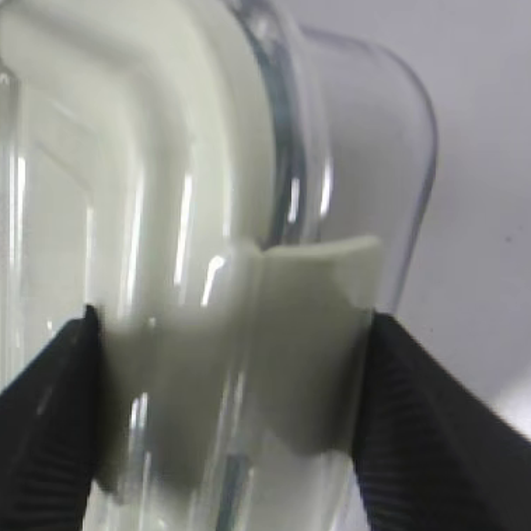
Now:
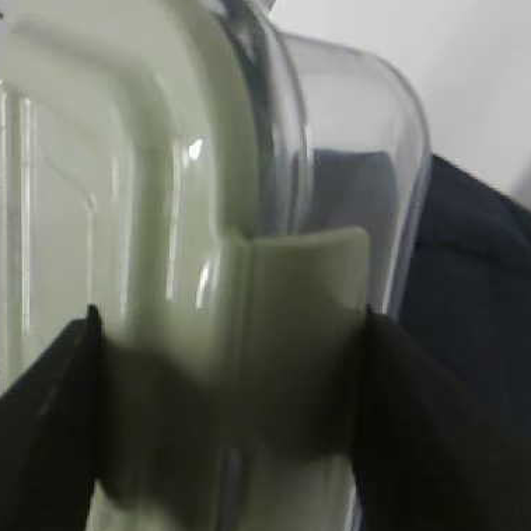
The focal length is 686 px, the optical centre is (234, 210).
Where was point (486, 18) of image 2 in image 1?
out of view
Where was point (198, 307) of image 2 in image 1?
moved
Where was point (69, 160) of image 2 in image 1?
moved
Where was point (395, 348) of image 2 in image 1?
on the gripper
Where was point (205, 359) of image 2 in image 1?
moved
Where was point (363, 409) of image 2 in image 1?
on the gripper
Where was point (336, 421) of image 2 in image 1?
on the gripper
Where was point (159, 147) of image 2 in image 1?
moved
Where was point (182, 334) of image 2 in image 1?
moved
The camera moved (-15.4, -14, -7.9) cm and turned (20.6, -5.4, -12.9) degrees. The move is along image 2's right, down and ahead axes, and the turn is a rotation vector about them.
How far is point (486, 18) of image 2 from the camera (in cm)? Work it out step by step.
Match in image 1: out of view, so can't triangulate
Depth by eye: about 47.8 cm
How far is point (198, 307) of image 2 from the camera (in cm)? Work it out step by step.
Match in image 1: it moved, so can't triangulate
Depth by eye: about 9.4 cm
